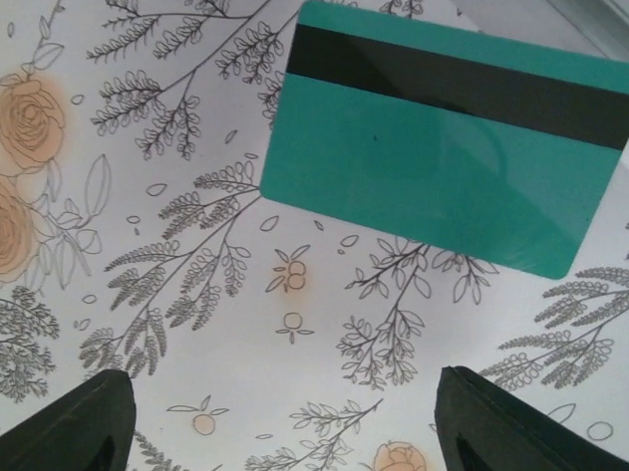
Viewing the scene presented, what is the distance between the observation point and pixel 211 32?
117mm

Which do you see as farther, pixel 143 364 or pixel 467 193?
pixel 143 364

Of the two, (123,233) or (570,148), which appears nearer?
(570,148)

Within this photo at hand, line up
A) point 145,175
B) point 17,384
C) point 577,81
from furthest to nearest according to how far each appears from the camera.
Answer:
point 17,384
point 145,175
point 577,81

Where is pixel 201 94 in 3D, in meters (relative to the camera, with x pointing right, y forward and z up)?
(-0.032, 0.120, 0.040)

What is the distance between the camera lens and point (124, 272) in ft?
0.445

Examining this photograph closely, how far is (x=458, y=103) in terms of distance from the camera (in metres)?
0.111

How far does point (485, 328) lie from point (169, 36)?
0.397ft

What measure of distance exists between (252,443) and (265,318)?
46 mm

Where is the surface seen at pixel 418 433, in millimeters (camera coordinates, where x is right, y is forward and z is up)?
(31, 132, -60)

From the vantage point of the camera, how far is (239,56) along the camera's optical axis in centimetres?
11.7

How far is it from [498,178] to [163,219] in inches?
3.77

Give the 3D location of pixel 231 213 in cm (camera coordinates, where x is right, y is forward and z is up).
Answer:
(-2.5, 12.6, 0.6)

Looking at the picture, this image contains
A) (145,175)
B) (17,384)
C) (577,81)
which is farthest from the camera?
(17,384)

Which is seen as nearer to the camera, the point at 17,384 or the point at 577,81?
the point at 577,81

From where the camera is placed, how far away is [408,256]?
0.398 ft

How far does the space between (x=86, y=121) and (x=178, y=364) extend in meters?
0.084

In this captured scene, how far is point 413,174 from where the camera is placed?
11.6cm

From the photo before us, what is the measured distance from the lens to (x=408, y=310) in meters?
0.125

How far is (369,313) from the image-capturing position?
126 mm

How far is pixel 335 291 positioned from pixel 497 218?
4.8cm

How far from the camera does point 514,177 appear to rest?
0.112 meters

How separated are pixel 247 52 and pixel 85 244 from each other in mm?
81
